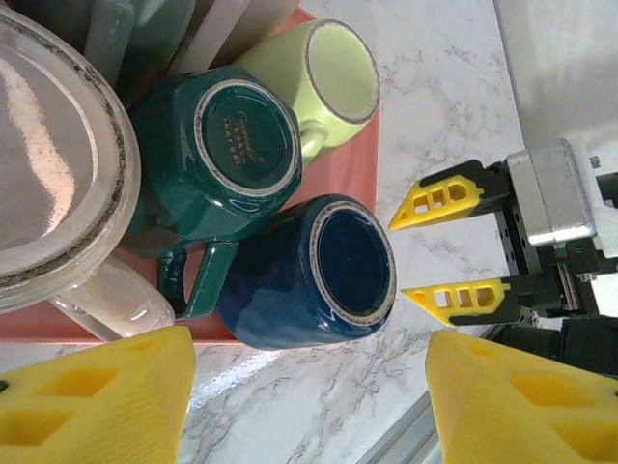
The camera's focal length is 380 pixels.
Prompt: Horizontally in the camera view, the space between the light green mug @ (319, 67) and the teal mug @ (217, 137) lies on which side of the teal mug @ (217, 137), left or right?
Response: right

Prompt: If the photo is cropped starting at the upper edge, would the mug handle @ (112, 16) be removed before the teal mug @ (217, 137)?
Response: yes

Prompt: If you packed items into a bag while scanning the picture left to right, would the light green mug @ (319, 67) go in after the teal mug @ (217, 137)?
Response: yes

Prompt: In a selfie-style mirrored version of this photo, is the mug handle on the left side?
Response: no

